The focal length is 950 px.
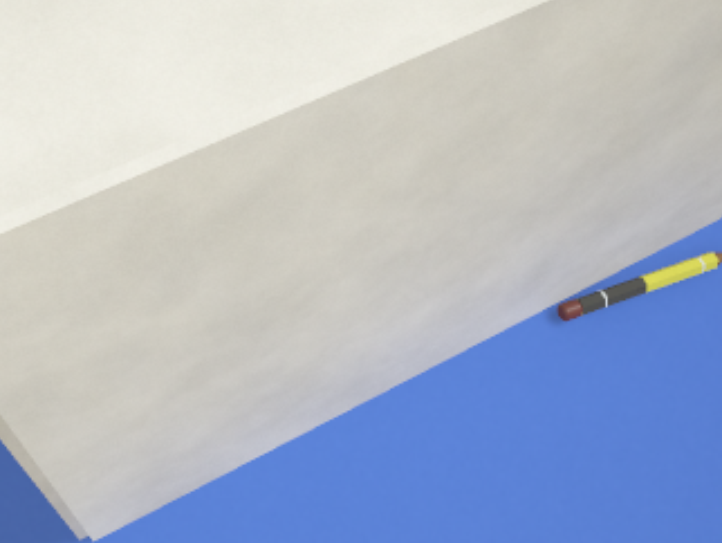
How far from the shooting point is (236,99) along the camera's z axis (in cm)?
20.8

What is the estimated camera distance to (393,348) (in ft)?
1.311

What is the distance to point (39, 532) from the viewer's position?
403mm

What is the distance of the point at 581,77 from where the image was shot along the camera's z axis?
10.85 inches

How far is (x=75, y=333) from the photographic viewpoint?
239 mm

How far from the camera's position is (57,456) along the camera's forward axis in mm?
302

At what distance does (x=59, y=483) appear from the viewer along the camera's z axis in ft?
1.060

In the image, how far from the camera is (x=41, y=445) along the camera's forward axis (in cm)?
28.7

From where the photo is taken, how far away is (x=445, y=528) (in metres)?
0.424
